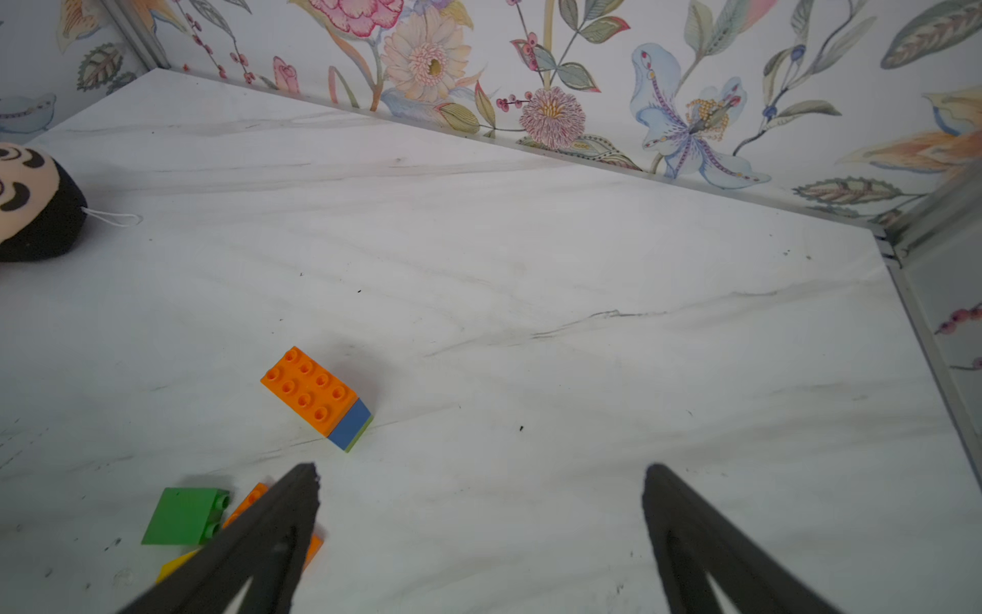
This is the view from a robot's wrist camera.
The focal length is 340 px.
The gripper is, relative to the green brick at column 185, row 523 in this image, on the right.
Toward the orange brick at column 298, row 380, the green brick at column 185, row 523 needs a camera-frame move of 7 centimeters to the right, 9 centimeters up and 1 centimeter forward.
